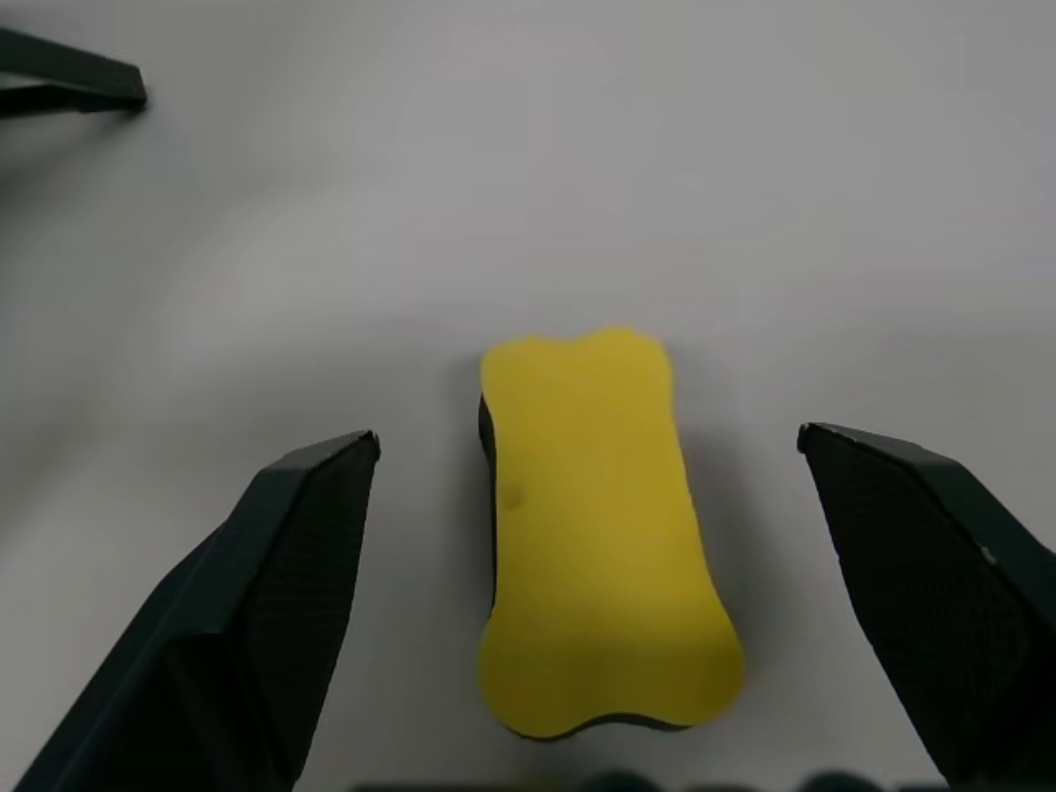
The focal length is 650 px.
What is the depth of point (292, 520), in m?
0.07
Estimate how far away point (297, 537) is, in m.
0.07
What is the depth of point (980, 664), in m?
0.07
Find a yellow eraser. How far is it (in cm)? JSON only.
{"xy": [611, 627], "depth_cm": 9.4}
